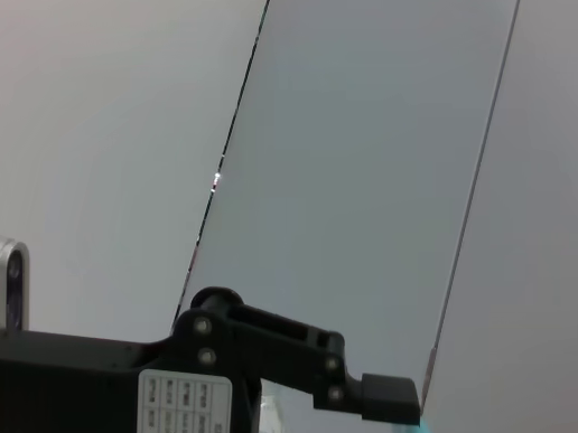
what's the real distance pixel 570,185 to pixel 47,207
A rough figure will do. ~0.55 m
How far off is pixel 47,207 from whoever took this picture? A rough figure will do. ~0.77 m
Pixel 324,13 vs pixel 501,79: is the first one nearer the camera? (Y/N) N
